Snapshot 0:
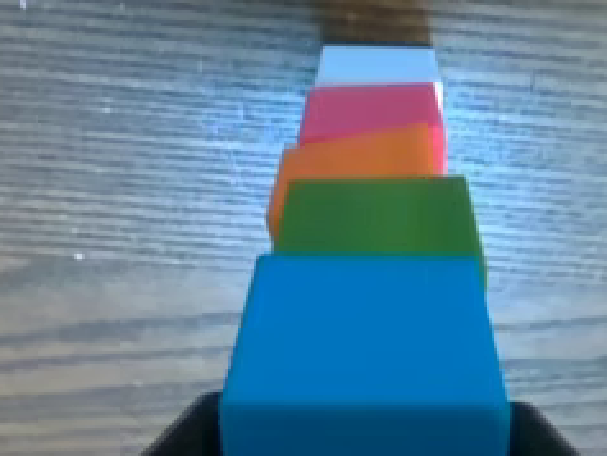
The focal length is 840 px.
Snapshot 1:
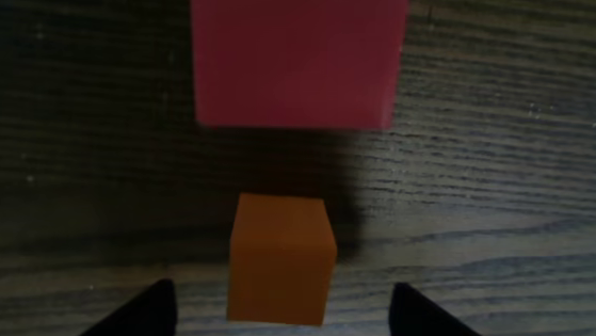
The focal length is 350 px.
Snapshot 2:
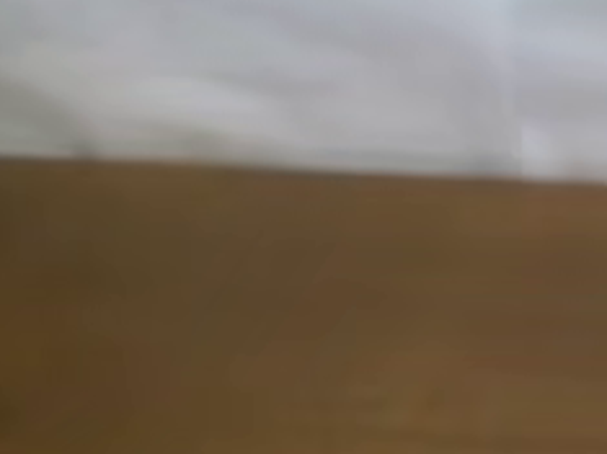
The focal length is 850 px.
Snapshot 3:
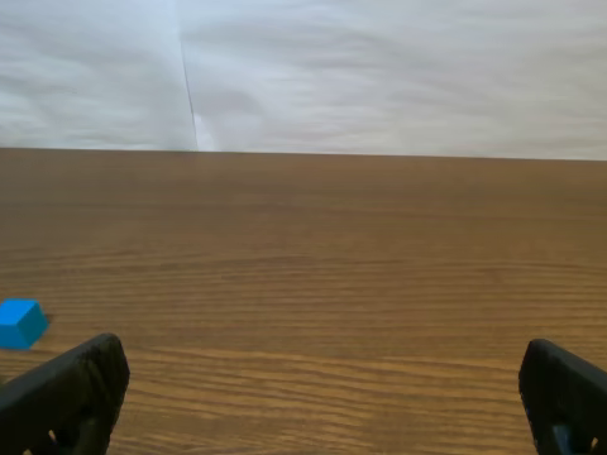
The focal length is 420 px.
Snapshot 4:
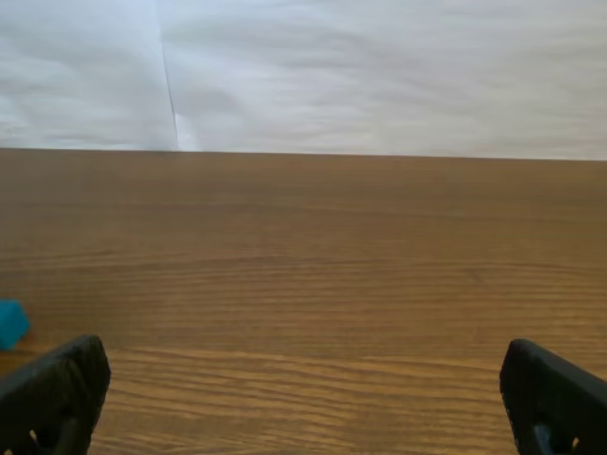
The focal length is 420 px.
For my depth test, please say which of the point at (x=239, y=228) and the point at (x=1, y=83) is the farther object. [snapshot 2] Comparing the point at (x=1, y=83) and the point at (x=239, y=228), the more distant object is the point at (x=1, y=83).
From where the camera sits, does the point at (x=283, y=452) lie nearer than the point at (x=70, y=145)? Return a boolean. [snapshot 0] True
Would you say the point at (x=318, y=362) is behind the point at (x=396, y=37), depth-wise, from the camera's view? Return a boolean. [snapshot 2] False
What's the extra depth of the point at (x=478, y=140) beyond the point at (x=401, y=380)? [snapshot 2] The additional distance from the camera to the point at (x=478, y=140), beyond the point at (x=401, y=380), is 17.9 centimeters.
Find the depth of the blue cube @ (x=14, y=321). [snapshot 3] The camera is separated from the blue cube @ (x=14, y=321) by 31.6 centimeters.
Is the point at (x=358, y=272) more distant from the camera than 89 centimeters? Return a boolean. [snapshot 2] False
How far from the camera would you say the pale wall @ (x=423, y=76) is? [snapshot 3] The pale wall @ (x=423, y=76) sits 55.6 centimeters from the camera.
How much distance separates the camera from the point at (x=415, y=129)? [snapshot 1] The camera sees the point at (x=415, y=129) at a depth of 10.2 centimeters.
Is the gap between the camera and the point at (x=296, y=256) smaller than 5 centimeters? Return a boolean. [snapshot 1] False
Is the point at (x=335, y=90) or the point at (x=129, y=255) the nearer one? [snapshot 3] The point at (x=335, y=90) and the point at (x=129, y=255) differ in depth, and the closer of them is the point at (x=129, y=255).
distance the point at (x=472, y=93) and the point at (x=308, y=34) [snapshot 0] The distance from the point at (x=472, y=93) to the point at (x=308, y=34) is 4.0 centimeters.
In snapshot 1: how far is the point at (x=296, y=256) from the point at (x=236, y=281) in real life The segment joining the point at (x=236, y=281) and the point at (x=296, y=256) has a length of 1.6 centimeters.
